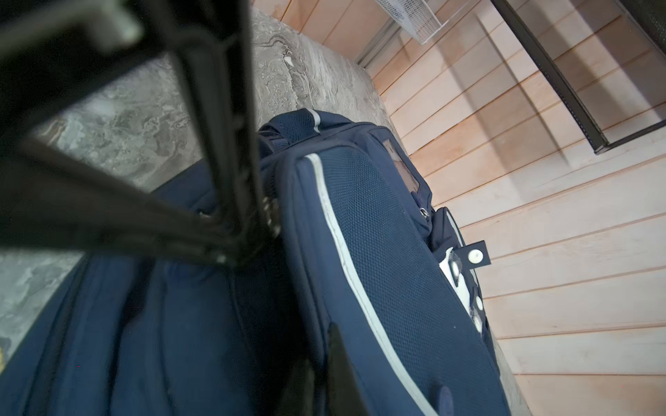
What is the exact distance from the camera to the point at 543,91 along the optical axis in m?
0.43

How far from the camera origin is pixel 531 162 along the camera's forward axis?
1.473 ft

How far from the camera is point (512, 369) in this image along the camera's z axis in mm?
480

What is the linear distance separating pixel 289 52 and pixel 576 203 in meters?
0.57

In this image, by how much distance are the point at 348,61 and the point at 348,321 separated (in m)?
0.62

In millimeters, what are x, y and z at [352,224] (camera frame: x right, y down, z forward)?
(20, 11, 133)

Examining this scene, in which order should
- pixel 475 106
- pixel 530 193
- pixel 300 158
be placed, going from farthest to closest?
pixel 475 106, pixel 530 193, pixel 300 158

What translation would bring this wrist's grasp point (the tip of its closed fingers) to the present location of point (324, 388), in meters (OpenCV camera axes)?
(0.003, 0.000, -0.026)

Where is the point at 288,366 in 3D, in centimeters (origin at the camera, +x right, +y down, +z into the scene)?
(-1.2, 6.6, 10.0)

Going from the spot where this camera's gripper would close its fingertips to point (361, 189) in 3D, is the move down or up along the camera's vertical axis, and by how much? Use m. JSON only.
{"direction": "up", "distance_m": 0.059}

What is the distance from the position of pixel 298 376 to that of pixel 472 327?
0.19m

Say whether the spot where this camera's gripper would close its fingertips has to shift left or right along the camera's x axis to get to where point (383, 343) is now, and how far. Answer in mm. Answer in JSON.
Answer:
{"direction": "right", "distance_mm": 33}

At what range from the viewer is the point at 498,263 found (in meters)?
0.49

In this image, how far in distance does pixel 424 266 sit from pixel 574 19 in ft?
1.78

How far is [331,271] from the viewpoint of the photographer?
0.341ft

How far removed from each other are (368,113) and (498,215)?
34.2 centimetres

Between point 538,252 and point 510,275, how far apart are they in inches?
2.61

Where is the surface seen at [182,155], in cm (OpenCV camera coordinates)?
(-12.6, -4.2, 21.9)

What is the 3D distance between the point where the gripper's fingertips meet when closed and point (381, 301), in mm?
49

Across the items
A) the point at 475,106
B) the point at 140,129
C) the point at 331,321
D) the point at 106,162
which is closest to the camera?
the point at 331,321

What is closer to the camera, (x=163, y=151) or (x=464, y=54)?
(x=163, y=151)

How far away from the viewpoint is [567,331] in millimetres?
425

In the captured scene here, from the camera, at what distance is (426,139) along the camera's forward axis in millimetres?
580

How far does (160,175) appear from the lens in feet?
0.65

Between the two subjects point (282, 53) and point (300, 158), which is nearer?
point (300, 158)

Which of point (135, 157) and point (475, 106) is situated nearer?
point (135, 157)

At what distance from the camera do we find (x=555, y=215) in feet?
1.41
